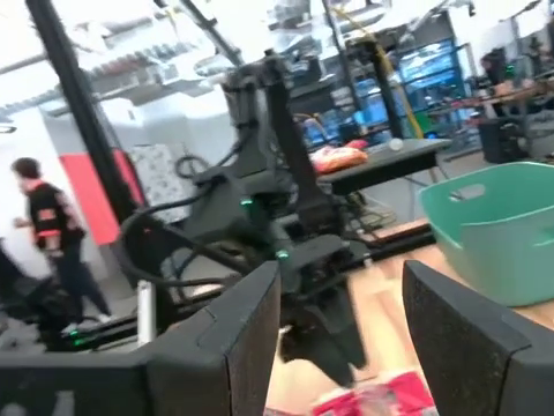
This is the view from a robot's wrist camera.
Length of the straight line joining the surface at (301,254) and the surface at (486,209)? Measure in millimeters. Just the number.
452
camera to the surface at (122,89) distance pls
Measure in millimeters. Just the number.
4654
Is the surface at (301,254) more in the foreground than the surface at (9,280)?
yes
